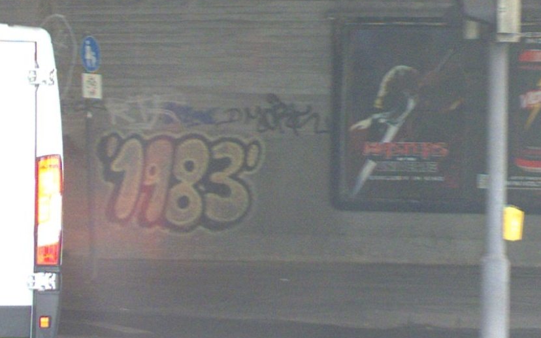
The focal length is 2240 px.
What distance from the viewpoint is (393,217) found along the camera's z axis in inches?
1272

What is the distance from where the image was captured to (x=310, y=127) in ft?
107

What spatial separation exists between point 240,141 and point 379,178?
7.05 feet

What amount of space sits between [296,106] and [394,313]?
11096 mm

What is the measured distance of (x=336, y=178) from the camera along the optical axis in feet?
107

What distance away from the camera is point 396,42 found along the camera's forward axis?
106 ft

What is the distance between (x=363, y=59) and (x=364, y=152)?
4.37 feet

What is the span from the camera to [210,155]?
33062 millimetres

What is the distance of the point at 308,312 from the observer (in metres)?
22.6

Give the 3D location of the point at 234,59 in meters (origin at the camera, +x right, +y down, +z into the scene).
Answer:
(-0.53, -1.59, 32.97)

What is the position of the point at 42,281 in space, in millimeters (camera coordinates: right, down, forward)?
(-1204, 586, 11810)

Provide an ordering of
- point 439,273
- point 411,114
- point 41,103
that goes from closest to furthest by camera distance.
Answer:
point 41,103, point 439,273, point 411,114

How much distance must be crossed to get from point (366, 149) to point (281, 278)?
20.8 feet

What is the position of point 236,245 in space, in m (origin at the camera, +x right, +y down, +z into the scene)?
(-0.51, 1.12, 32.90)

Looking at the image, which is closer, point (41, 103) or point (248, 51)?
point (41, 103)

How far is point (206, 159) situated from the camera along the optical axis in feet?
108

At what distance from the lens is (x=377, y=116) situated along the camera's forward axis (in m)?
32.3

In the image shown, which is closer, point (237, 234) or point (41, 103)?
point (41, 103)

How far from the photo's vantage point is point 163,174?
109ft

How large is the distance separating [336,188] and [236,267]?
3275mm

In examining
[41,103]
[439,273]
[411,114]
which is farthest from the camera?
[411,114]

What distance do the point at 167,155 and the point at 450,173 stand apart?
426cm

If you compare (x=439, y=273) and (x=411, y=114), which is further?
(x=411, y=114)
